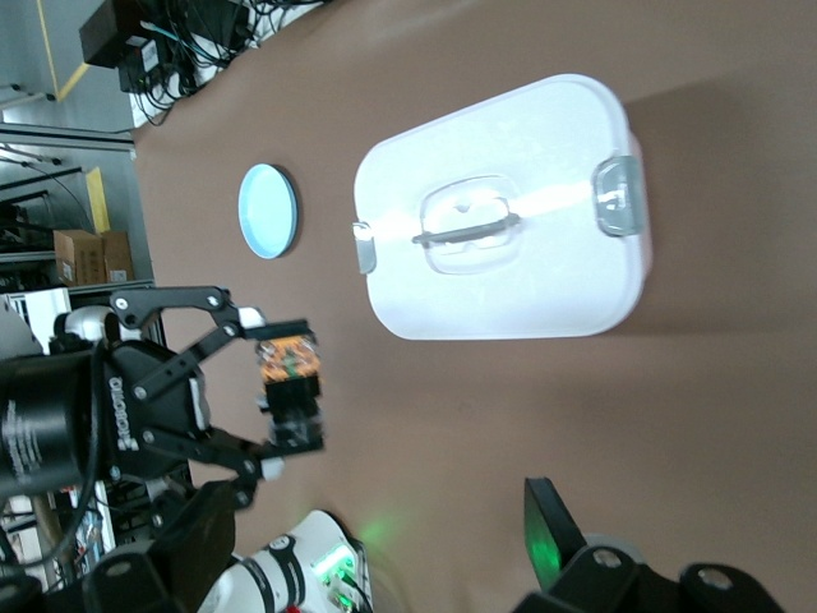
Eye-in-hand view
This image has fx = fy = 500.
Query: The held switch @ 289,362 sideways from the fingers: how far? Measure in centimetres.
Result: 5.8 centimetres left
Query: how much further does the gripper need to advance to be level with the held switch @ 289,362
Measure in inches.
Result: 4.8 inches
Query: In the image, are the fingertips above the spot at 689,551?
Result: yes
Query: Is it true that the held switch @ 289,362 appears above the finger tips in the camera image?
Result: yes
